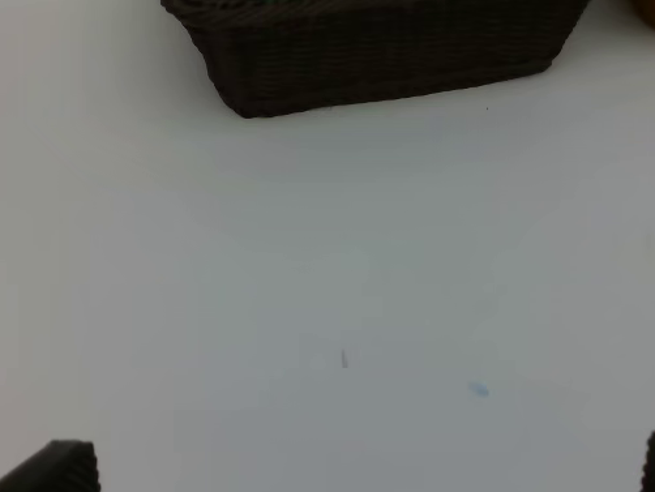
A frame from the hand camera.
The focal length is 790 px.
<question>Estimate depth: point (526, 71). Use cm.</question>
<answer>Approximately 55.8 centimeters.</answer>
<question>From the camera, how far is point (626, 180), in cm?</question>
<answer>Approximately 50.8 centimeters.</answer>
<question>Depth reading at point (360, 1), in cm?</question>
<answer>Approximately 46.5 centimeters.</answer>
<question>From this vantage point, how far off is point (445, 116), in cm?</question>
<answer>Approximately 54.0 centimeters.</answer>
